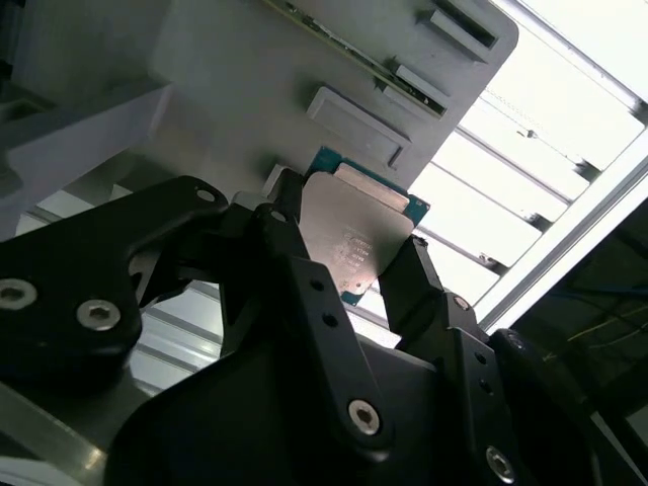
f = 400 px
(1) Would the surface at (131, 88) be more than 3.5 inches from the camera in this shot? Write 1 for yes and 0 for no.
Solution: 1
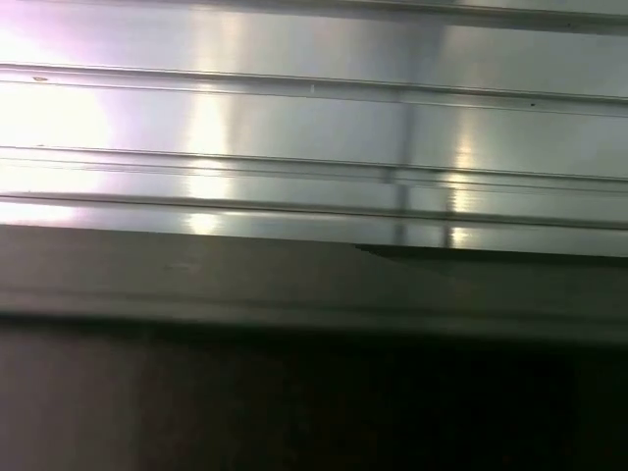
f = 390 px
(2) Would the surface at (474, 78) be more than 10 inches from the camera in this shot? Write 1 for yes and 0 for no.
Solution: 0
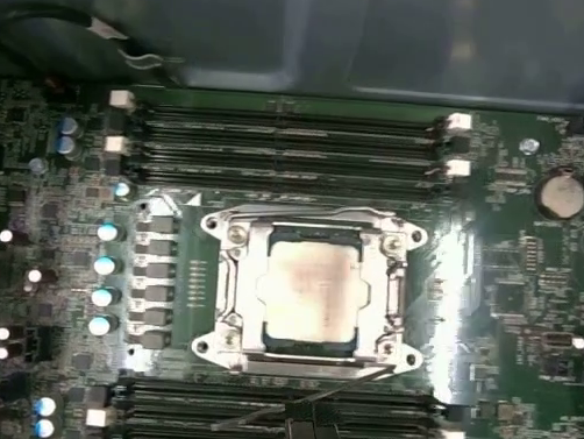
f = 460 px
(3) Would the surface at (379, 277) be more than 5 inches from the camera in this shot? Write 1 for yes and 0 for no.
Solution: 1
